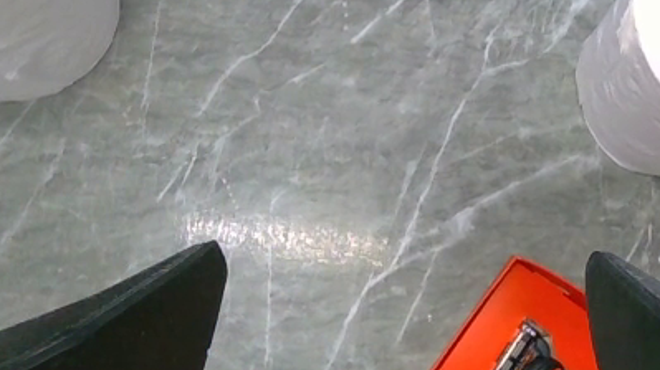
In normalised coordinates running from -1 at the left edge to +1 at the right edge, is the bare white roll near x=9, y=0's horizontal coordinate positive or negative?

negative

Ignoring the half of the frame that the bare white roll is missing from, which half remains to look at, right or left?

left

